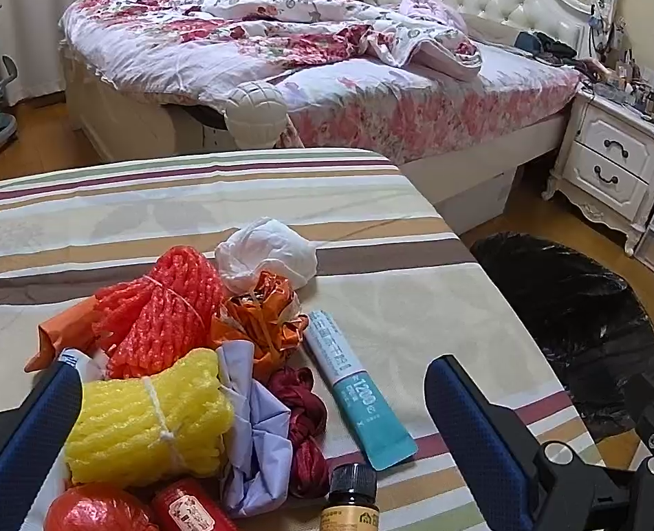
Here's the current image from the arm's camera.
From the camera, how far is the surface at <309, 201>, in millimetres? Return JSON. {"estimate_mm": 352}
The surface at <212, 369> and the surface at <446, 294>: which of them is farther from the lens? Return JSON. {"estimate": "surface at <446, 294>"}
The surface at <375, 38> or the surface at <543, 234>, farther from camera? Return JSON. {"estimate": "surface at <543, 234>"}
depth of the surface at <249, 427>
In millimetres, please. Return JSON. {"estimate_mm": 157}
